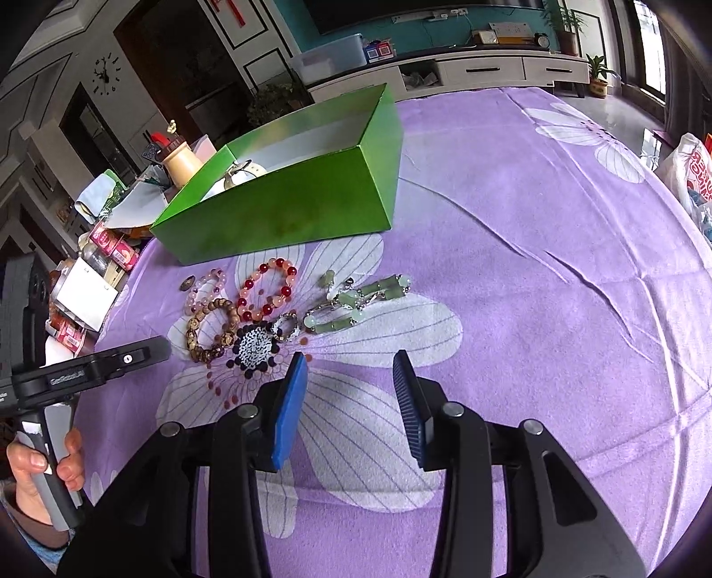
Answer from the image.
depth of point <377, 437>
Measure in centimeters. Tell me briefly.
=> Point <377, 437> lies at roughly 12.3cm from the camera.
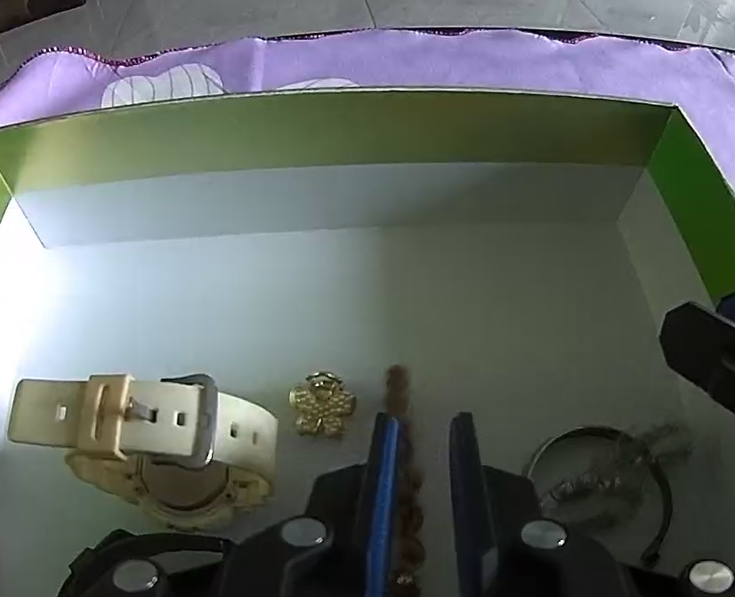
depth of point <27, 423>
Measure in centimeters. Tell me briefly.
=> Point <27, 423> lies at roughly 12.7cm from the camera.
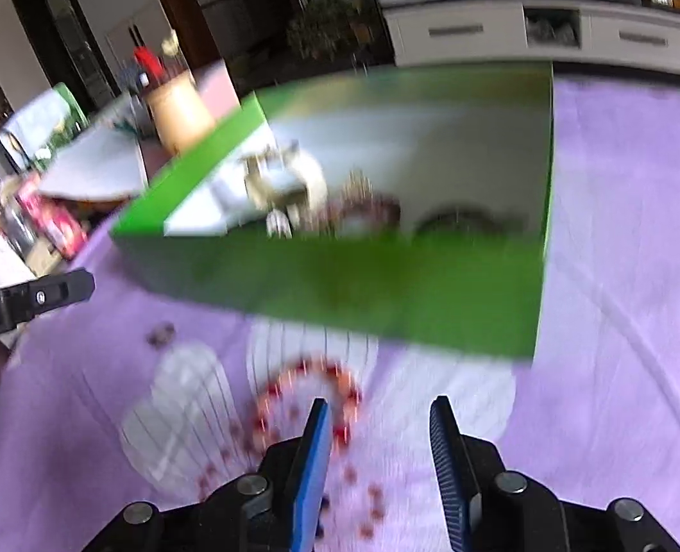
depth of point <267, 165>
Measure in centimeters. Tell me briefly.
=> Point <267, 165> lies at roughly 27.1cm from the camera.
